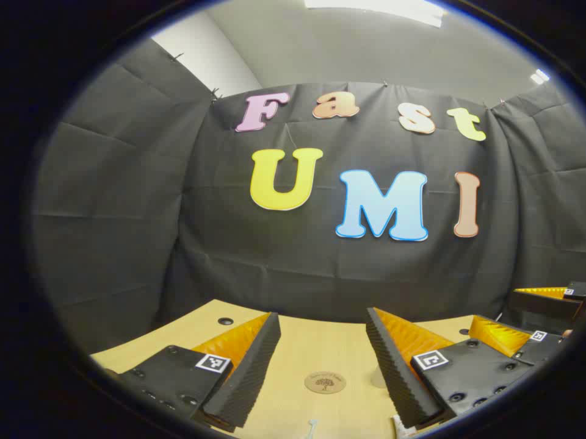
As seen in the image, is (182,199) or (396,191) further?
(182,199)

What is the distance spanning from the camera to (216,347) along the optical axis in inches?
3.17

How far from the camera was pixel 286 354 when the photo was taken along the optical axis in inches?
18.78

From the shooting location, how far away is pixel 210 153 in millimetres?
1052

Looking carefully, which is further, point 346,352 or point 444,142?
point 444,142

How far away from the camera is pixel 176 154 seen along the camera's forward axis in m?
1.007

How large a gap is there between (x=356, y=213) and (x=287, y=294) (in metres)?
0.544

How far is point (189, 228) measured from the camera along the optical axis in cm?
101.6

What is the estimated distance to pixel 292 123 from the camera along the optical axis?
0.993 metres

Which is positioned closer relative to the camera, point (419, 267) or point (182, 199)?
point (419, 267)

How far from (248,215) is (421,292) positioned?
940mm

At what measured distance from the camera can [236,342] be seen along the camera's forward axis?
9.0cm

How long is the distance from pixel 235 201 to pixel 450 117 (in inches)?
54.53

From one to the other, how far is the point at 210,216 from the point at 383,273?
0.931 meters

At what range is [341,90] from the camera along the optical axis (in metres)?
0.970

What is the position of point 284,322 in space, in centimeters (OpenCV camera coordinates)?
(-5.2, 47.7, 70.3)

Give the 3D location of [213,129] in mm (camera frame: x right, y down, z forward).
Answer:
(-536, -657, 1076)
